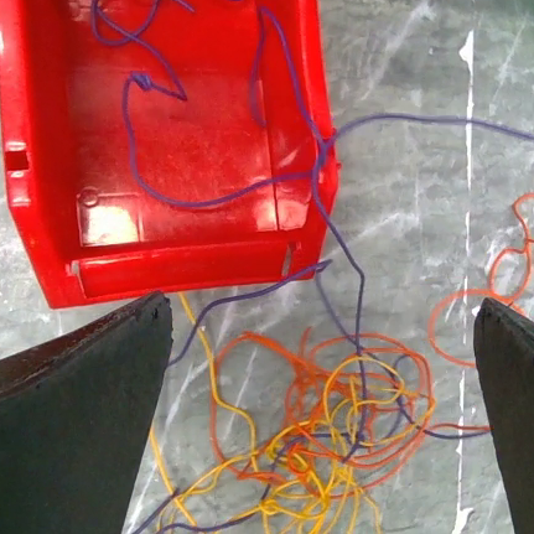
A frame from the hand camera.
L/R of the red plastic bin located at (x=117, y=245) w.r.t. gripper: left
